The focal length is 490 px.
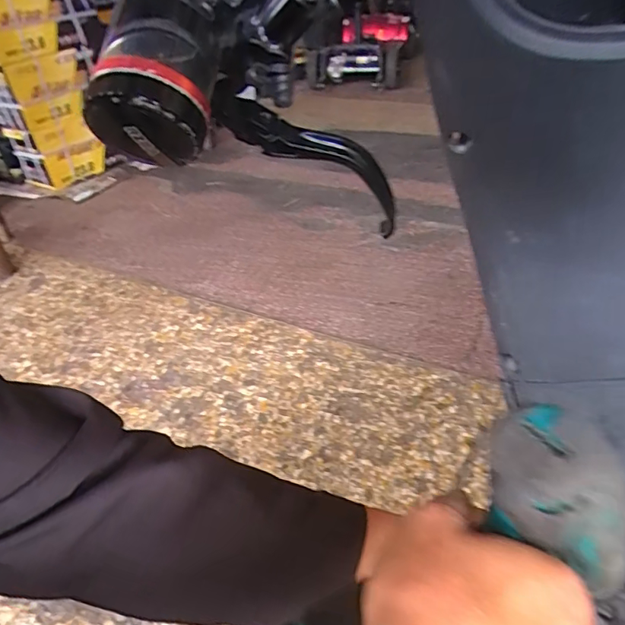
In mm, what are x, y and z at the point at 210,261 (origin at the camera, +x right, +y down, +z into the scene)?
(-271, -135, 1302)

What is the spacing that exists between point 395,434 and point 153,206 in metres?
1.24

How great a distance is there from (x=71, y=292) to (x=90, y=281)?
0.05m

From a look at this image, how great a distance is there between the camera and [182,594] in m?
0.30

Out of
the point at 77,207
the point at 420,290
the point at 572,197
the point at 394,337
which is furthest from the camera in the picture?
the point at 77,207

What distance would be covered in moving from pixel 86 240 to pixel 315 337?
0.87 metres

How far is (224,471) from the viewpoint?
33.2 cm

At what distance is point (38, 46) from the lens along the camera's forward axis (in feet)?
5.15

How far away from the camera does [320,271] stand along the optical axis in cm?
122.7

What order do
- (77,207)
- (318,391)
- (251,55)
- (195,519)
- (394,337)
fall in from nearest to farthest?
(251,55), (195,519), (318,391), (394,337), (77,207)

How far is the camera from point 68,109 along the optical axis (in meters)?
1.71

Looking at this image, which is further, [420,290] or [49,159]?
[49,159]

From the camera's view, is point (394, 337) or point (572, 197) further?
point (394, 337)

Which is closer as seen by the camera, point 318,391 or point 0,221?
point 318,391

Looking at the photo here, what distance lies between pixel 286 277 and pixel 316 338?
0.25 metres

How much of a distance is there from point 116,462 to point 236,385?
0.66 m

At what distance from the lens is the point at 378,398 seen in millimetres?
883

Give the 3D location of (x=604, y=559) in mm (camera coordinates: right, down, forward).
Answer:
(130, 110, 218)

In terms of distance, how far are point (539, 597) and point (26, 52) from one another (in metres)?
1.94

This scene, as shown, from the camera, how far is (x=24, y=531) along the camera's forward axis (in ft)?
0.80

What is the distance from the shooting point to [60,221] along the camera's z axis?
1.63 m

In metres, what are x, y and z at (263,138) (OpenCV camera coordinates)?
(-0.028, -0.098, 0.274)

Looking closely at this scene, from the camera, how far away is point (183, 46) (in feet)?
0.60
